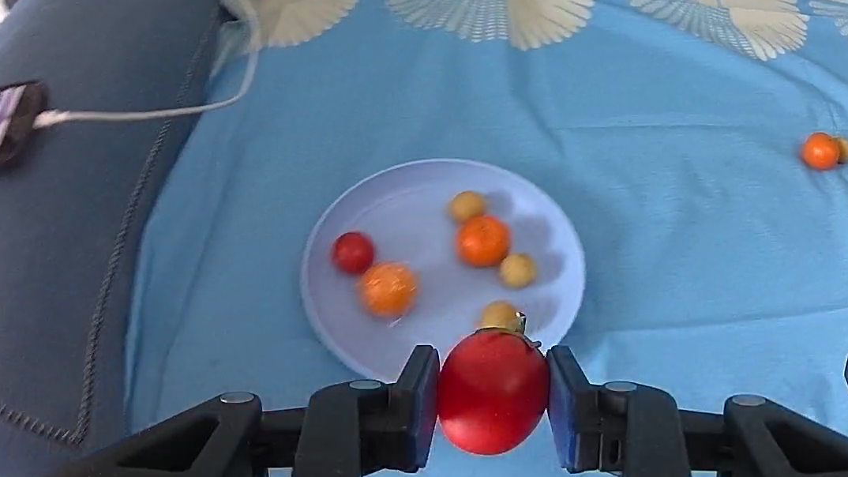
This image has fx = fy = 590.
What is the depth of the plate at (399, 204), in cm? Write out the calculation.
Actual size ≈ 19.8 cm
Edges: (301, 292), (577, 234)
Size in the image = √((577 − 301)² + (292 − 234)²) = 282 px
Distance = focal length × actual size / size in the image = 590 × 19.8 / 282 = 41.4 cm
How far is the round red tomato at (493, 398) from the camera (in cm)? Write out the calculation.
Actual size ≈ 3.0 cm
Edges: (493, 328), (493, 454)
Size in the image = 454 − 328 = 126 px
Distance = focal length × actual size / size in the image = 590 × 3.0 / 126 = 14.0 cm
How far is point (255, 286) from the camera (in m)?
0.405
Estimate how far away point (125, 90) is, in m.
0.391
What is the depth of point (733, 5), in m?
0.659
